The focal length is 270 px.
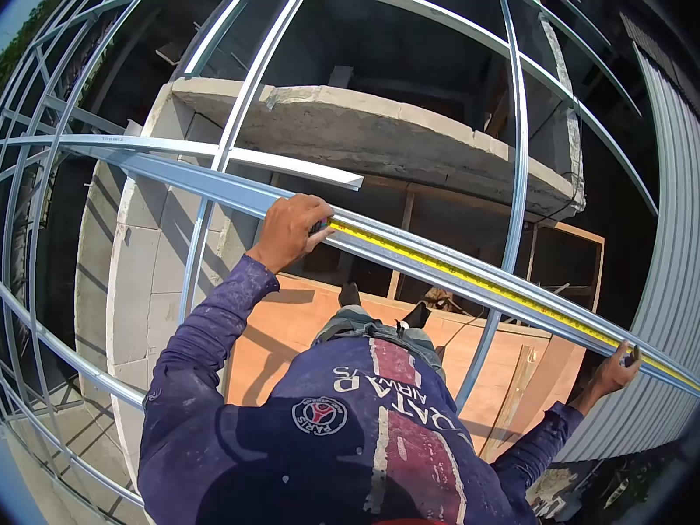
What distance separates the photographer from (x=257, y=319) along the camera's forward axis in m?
1.532

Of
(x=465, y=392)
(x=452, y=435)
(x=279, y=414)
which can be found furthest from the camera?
(x=465, y=392)

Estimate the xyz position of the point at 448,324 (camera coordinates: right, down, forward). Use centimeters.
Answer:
(52.6, 32.9, 134.4)

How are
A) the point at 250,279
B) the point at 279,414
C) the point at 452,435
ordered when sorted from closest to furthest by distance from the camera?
the point at 279,414 < the point at 452,435 < the point at 250,279

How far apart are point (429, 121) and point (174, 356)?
96.9cm

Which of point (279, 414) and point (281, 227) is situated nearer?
point (279, 414)

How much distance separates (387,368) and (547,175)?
108.3cm

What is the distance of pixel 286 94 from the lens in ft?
2.690

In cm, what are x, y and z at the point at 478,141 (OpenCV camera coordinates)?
(48.8, -44.6, 85.2)

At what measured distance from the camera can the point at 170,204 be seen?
37.98 inches

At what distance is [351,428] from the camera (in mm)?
194

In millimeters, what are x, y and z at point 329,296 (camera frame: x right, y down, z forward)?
(-112, 194, 1503)

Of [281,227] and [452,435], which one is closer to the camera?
[452,435]

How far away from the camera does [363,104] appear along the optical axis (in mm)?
800

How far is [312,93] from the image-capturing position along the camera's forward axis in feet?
2.592

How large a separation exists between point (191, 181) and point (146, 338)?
817 millimetres

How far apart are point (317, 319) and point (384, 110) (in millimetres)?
1105

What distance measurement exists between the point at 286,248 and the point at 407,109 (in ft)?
2.382

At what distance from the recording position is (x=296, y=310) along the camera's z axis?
59.19 inches

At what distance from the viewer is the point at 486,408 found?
123.9 centimetres

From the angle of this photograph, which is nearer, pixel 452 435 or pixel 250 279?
pixel 452 435

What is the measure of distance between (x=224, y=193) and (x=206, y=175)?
8.7 centimetres

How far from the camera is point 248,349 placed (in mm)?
1550
